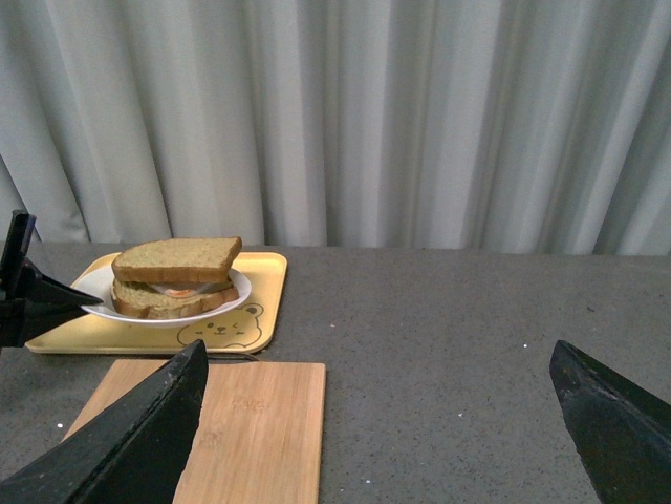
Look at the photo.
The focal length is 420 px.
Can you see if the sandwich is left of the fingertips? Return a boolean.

true

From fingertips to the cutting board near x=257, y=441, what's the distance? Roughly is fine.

Estimated at 321 millimetres.

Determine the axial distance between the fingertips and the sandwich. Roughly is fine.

337 millimetres more.

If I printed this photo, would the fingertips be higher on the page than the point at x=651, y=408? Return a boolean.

True.

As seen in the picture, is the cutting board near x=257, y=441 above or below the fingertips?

The cutting board near x=257, y=441 appears below the fingertips in the picture.

